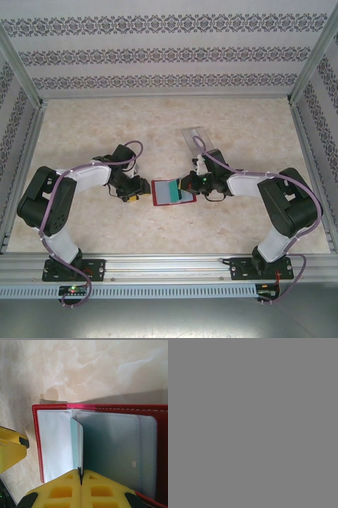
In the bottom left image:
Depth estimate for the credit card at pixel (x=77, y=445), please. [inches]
roughly 5 in
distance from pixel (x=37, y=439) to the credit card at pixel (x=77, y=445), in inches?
roughly 3 in
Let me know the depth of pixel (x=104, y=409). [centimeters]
roughly 10 cm
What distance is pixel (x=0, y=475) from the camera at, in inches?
roughly 18 in
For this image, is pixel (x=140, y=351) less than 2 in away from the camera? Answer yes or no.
no
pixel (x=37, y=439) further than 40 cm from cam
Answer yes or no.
no
